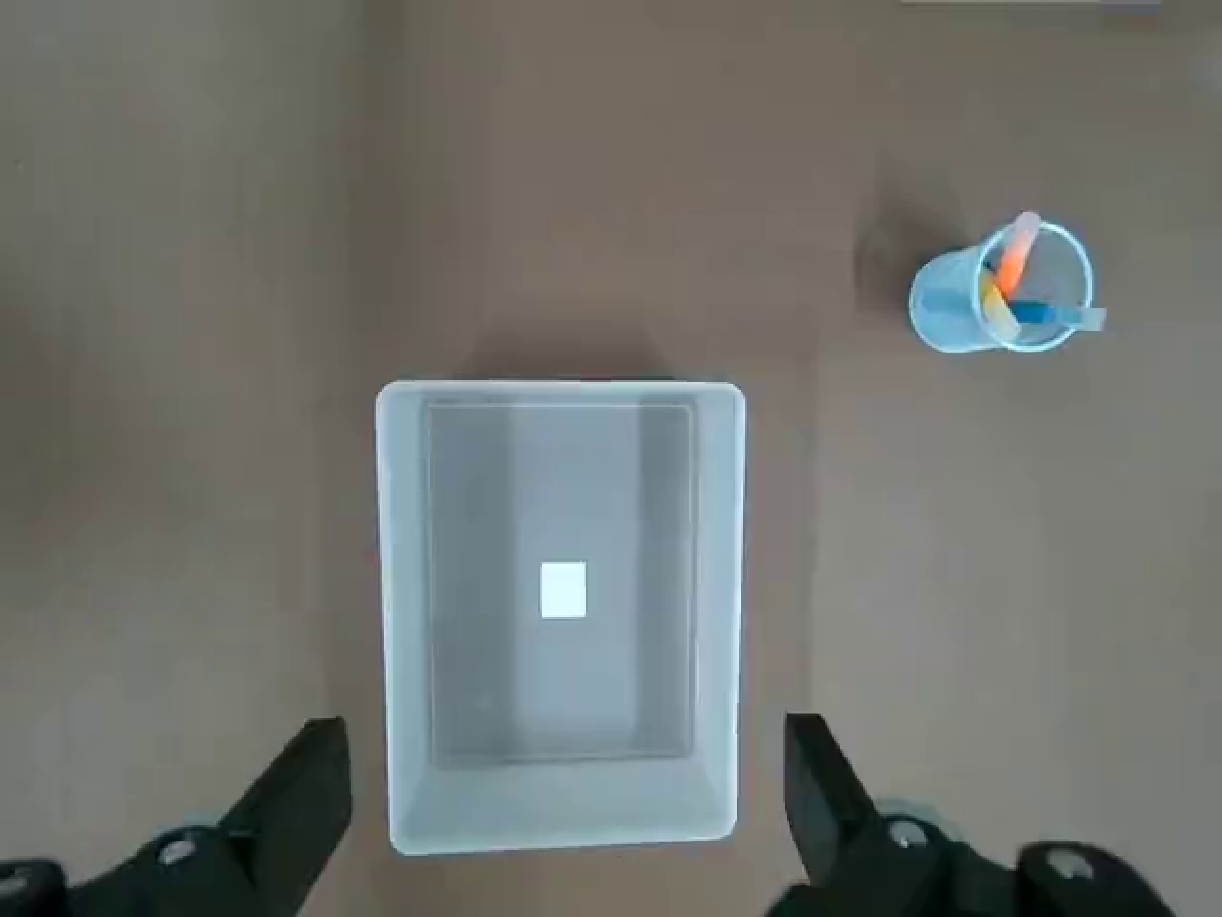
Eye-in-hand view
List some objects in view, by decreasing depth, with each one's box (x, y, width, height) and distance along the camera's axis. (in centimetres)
white plastic tray: [376, 382, 369, 472]; 59.3 cm
light blue cup: [909, 222, 185, 131]; 55.8 cm
blue marker: [1010, 300, 97, 31]; 53.6 cm
yellow marker: [980, 269, 42, 73]; 52.7 cm
orange marker: [995, 212, 46, 88]; 51.8 cm

